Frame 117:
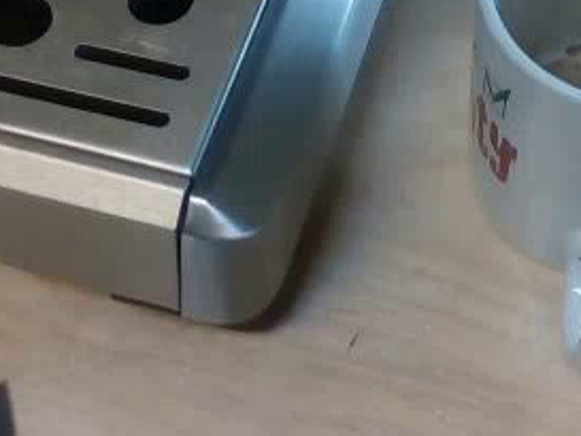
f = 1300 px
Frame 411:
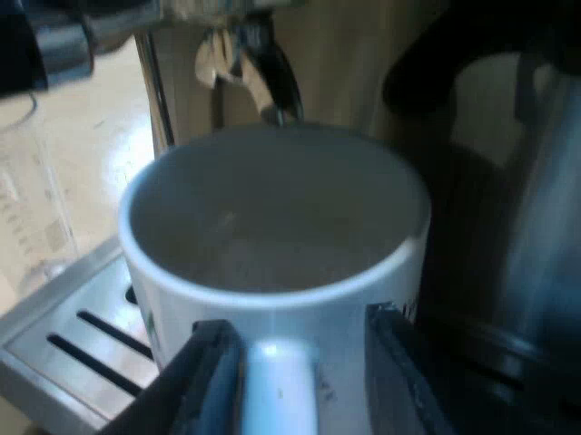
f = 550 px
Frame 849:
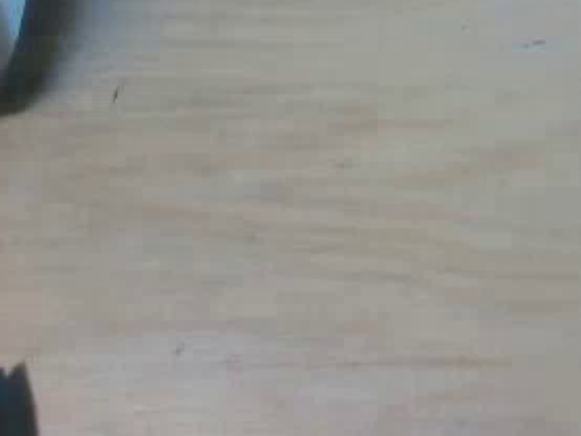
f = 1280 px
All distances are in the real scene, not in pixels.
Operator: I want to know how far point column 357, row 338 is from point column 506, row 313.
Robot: around 3.6 cm
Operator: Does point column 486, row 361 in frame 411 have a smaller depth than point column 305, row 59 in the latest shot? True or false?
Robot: true
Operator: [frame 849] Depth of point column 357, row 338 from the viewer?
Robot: around 30.4 cm
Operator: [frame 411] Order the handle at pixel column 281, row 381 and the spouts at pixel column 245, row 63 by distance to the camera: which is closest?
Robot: the handle
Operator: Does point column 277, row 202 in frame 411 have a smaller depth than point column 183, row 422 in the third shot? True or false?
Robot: true
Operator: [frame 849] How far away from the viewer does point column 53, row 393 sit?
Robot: around 30.9 cm
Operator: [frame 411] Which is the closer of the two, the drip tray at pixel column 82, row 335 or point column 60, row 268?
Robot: the drip tray at pixel column 82, row 335
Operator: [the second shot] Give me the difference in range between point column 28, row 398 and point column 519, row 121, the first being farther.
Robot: around 4.3 cm
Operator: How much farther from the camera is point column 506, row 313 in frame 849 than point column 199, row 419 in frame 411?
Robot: 21.4 cm
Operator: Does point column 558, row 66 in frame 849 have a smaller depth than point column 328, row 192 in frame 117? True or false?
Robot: true
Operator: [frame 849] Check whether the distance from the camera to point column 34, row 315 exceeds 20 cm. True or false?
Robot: true
